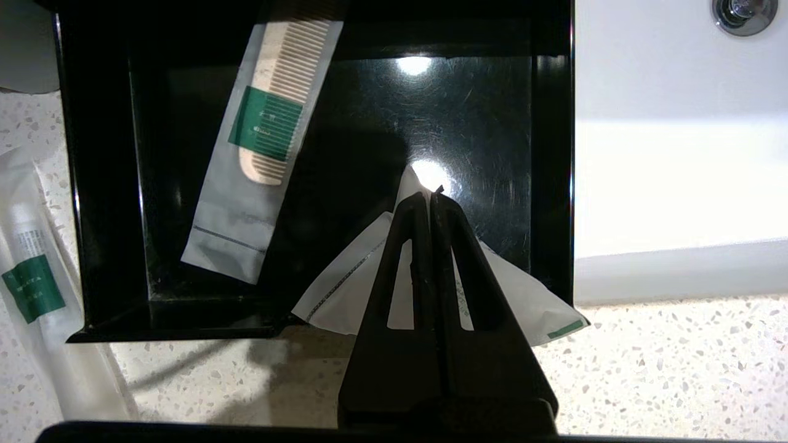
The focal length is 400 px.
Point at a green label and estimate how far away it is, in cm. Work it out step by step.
Pixel: (31, 277)
Edge pixels: (21, 262), (45, 313)
Size in pixels = √((45 − 21)² + (313 − 262)²) = 56 px
Physical size ≈ 2.8 cm
Distance = focal length × physical size ÷ size in pixels = 400 × 2.8 ÷ 56 = 20.0 cm
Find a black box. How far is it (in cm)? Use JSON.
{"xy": [105, 185], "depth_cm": 17.5}
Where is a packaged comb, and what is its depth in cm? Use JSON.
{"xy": [265, 141], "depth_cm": 18.9}
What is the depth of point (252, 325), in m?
0.171
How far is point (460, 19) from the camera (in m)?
0.187
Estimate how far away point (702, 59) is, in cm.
35.5
